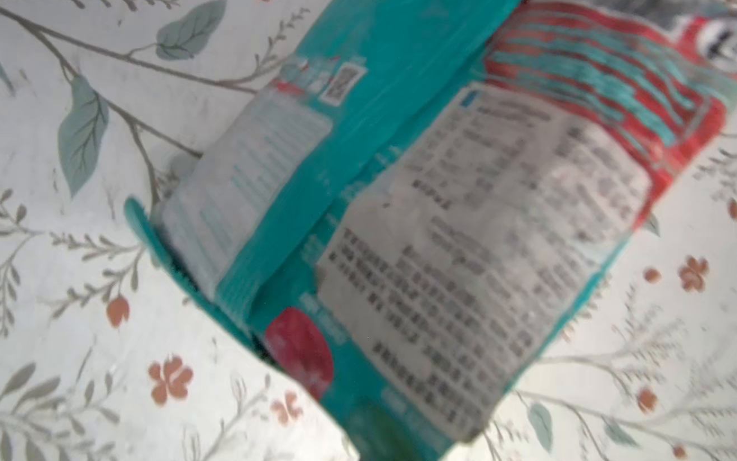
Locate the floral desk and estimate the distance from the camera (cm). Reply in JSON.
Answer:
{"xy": [1, 156], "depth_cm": 14.4}

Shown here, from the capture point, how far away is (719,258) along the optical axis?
174mm

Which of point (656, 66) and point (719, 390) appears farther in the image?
point (719, 390)

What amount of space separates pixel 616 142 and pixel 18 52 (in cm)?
19.2

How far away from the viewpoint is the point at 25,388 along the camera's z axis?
15.1 cm

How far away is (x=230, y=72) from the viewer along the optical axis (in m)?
0.147

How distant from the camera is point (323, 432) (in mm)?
163

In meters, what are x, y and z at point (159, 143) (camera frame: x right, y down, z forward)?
(-0.079, -0.031, 0.148)

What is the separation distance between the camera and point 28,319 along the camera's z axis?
14.9cm

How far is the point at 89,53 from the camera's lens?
0.468 ft

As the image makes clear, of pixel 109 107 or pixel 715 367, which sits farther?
pixel 715 367

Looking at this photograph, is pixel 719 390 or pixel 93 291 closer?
pixel 93 291

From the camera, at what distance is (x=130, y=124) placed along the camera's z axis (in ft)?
0.480

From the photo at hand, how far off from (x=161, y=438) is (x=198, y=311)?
4.7 centimetres

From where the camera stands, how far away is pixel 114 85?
0.474ft

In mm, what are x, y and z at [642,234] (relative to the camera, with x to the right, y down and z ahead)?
(129, 2, 170)

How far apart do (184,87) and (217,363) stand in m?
0.101

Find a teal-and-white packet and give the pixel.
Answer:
[438,190]

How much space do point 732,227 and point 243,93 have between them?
9.23 inches
